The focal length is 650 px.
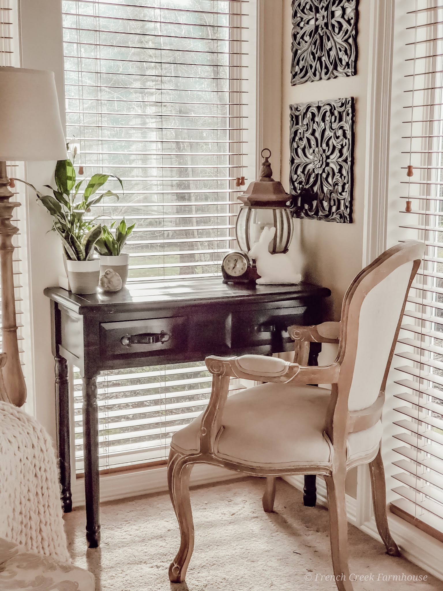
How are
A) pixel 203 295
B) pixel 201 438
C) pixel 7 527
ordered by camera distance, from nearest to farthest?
pixel 7 527
pixel 201 438
pixel 203 295

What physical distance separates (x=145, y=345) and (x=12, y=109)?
85 centimetres

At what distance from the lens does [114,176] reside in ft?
7.73

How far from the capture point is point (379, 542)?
7.45 feet

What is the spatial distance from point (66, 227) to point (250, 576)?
1.33 metres

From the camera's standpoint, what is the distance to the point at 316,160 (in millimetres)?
2510

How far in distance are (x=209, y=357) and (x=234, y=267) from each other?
0.73 m

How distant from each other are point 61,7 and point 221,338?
4.39ft

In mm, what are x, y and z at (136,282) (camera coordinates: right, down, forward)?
(-344, -52, 2639)

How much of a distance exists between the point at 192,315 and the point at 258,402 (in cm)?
39

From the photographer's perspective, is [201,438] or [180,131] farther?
[180,131]

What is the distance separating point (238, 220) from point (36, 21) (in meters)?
1.04

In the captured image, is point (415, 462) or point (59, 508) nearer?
point (59, 508)

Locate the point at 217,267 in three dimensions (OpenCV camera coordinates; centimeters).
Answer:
(-2, -12, 284)

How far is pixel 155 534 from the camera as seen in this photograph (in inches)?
92.5

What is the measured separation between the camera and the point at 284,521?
2.44 metres

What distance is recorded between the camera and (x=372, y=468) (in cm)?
214

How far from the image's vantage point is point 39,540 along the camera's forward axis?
1541mm

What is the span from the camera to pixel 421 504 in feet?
7.22

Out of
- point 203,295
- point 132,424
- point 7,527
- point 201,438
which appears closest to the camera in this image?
point 7,527

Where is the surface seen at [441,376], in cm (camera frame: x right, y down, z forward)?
(73, 27, 216)

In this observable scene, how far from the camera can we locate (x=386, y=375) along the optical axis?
2039mm

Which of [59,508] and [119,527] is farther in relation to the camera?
[119,527]
